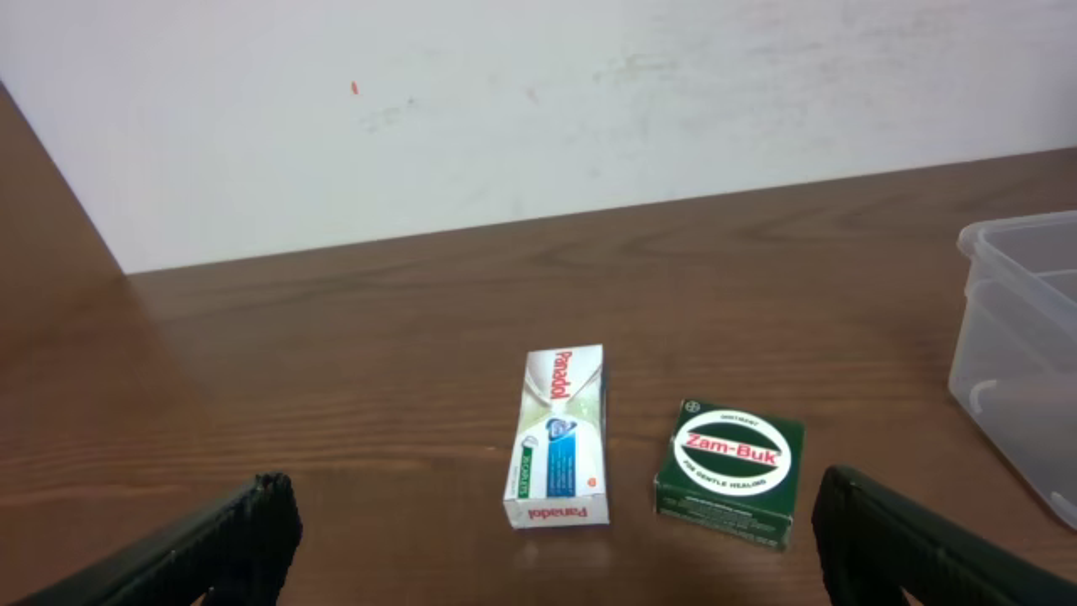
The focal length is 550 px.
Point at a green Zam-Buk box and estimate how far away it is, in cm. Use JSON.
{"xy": [731, 465], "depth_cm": 26.4}
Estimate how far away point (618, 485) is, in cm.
29.5
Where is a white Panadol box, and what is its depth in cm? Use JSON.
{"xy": [556, 487], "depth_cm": 26.8}
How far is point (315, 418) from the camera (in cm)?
37.9
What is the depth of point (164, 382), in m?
0.444
